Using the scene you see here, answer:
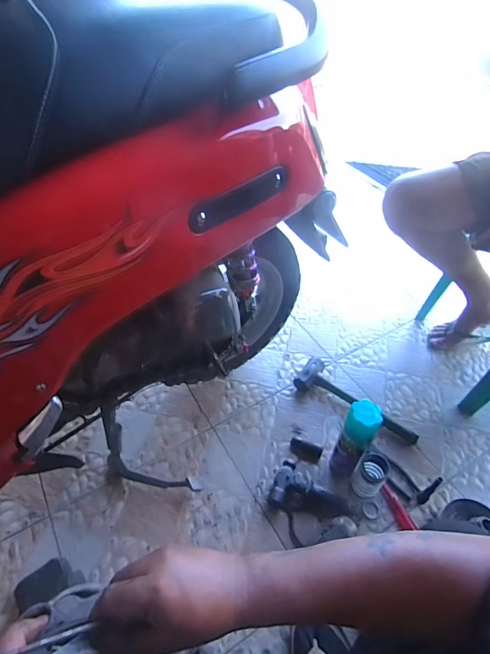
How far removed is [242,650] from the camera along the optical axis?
2.316 feet

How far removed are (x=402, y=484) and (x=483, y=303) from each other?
586 millimetres

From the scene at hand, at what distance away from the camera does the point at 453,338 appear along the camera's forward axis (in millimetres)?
1193

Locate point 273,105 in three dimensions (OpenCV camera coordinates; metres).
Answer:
(0.041, -0.317, 0.562)

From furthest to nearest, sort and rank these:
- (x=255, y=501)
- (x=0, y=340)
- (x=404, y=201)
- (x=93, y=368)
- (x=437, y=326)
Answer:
(x=437, y=326) > (x=404, y=201) > (x=255, y=501) > (x=93, y=368) > (x=0, y=340)

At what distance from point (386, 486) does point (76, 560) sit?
0.670 m

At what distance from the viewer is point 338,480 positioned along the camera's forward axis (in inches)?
34.91

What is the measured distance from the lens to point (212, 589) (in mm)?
330

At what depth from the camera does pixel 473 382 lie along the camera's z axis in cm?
111.1

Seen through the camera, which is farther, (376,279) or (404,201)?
(376,279)

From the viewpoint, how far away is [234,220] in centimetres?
54.2

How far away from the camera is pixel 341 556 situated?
0.355 meters

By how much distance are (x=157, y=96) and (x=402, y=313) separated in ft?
3.565

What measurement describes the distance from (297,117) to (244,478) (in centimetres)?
74.4

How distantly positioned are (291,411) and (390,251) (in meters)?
0.742

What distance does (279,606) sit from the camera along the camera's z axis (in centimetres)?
33.1

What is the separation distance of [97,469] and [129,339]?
1.207ft

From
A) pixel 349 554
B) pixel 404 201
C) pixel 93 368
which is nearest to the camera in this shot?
pixel 349 554

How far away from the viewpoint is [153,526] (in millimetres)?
832

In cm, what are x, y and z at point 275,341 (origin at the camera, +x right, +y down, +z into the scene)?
(9.3, 4.4, 120.7)

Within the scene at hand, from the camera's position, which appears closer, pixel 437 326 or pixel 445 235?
pixel 445 235

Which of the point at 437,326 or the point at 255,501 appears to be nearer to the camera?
the point at 255,501

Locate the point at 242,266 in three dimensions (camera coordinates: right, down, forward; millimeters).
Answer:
(-4, -116, 746)
